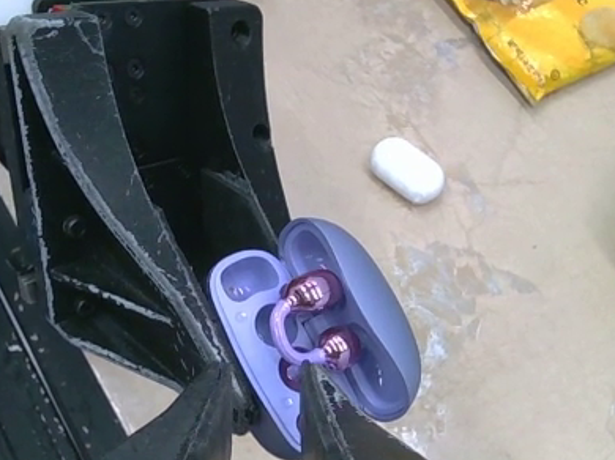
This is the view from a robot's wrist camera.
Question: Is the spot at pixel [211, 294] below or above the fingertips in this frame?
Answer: Above.

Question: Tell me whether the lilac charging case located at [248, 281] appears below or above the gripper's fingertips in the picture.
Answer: Above.

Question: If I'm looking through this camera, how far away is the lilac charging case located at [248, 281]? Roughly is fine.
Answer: 18 centimetres.

